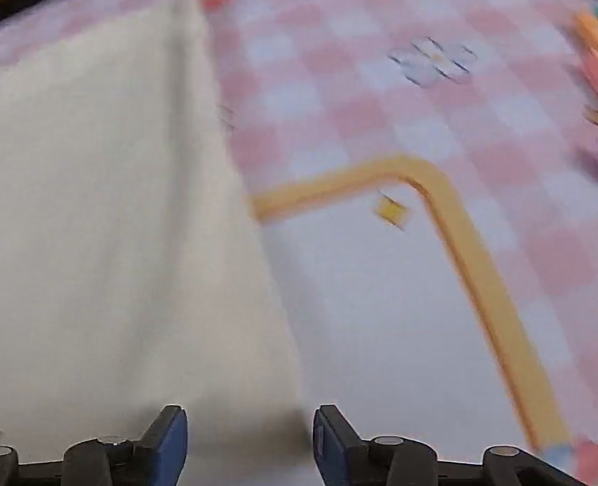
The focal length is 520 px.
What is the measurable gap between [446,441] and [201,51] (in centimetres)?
25.4

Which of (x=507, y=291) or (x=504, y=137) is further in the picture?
(x=504, y=137)

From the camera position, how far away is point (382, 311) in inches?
7.85

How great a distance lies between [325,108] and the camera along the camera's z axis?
0.869ft

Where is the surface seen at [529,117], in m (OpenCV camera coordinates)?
(0.116, -0.064, 0.242)

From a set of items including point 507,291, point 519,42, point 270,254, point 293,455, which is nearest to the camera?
point 293,455

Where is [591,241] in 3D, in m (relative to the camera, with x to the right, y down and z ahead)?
(0.124, -0.003, 0.200)

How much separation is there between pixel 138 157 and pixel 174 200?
0.043 m

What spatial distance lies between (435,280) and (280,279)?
62 millimetres

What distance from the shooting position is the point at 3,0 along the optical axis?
426 millimetres

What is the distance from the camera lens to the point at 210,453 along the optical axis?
0.571ft

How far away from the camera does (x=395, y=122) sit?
25.2 centimetres

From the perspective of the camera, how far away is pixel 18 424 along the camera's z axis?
19.2 centimetres

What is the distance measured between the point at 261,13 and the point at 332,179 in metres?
0.156

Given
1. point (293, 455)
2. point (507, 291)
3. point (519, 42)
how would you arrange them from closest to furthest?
1. point (293, 455)
2. point (507, 291)
3. point (519, 42)

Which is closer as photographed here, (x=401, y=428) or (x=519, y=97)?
(x=401, y=428)

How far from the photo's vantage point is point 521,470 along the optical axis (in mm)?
80

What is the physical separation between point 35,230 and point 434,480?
23.8 centimetres

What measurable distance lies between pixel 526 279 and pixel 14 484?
0.188 m

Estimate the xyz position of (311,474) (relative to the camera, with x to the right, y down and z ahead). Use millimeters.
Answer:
(6, 79, 169)

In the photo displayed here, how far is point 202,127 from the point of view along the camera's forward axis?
0.263 metres

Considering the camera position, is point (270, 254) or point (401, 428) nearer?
point (401, 428)

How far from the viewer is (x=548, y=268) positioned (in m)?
0.197
